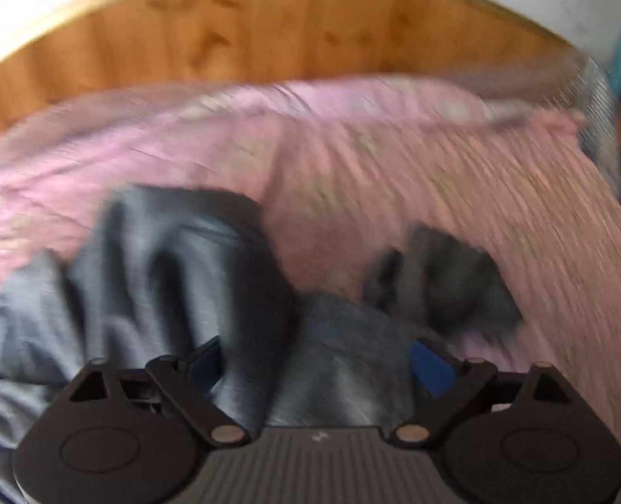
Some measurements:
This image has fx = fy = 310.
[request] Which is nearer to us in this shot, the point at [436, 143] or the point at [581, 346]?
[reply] point at [581, 346]
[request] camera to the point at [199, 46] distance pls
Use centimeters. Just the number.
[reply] 30.9
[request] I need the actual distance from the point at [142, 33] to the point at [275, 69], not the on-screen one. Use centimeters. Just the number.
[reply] 18.6
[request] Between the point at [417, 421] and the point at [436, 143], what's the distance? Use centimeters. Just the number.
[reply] 36.1
